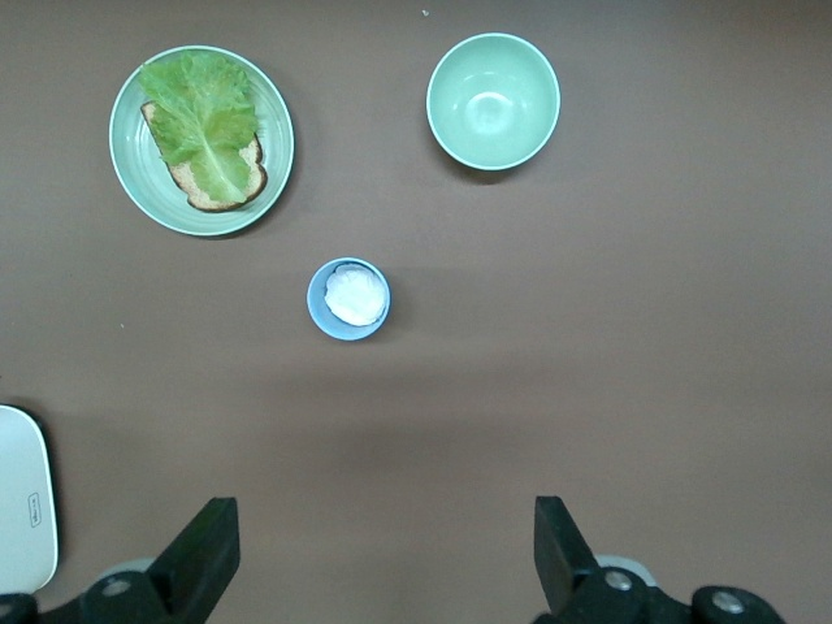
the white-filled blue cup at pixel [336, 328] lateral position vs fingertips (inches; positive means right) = -3.0
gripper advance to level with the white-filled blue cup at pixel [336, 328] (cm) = 35.7
